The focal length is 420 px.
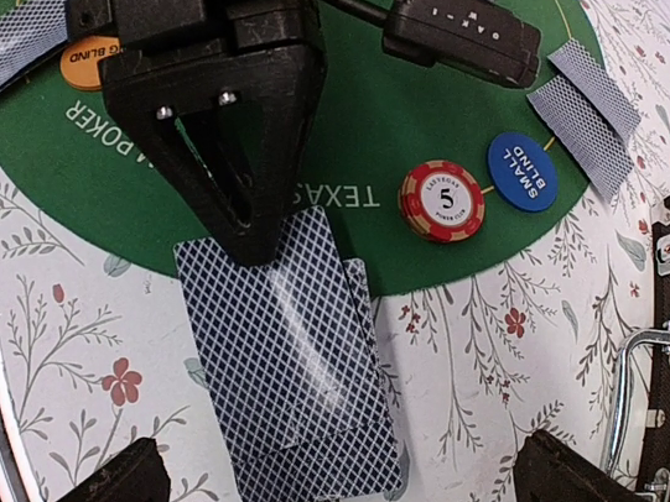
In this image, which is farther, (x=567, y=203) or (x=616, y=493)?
(x=567, y=203)

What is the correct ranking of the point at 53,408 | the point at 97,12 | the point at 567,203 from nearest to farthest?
1. the point at 97,12
2. the point at 53,408
3. the point at 567,203

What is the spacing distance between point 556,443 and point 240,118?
0.18m

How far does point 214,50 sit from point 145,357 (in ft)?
0.40

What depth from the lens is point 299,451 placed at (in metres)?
0.14

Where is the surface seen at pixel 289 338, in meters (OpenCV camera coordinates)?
(-0.016, 0.031, 0.149)

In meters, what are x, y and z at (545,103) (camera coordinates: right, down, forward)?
(0.135, -0.095, 0.236)

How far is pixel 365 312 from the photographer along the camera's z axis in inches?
6.18

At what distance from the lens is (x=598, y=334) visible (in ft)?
0.67

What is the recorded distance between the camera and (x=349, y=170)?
19.7 centimetres

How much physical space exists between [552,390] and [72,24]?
9.88 inches

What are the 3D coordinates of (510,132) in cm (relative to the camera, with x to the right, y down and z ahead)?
(10.0, -6.7, 22.1)

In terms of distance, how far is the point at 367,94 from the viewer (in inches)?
8.35

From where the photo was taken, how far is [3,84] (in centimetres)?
16.3

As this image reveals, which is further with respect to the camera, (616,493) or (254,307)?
(254,307)

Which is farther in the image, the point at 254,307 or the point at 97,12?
the point at 254,307

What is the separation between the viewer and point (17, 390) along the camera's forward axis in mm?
142

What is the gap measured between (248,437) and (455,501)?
10.3cm

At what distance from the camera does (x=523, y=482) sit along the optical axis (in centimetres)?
9.2

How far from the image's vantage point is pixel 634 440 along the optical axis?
0.631ft

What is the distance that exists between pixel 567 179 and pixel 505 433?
150 millimetres

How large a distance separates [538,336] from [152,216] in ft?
0.64

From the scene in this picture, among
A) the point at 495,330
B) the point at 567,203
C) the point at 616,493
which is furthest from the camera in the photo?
the point at 567,203
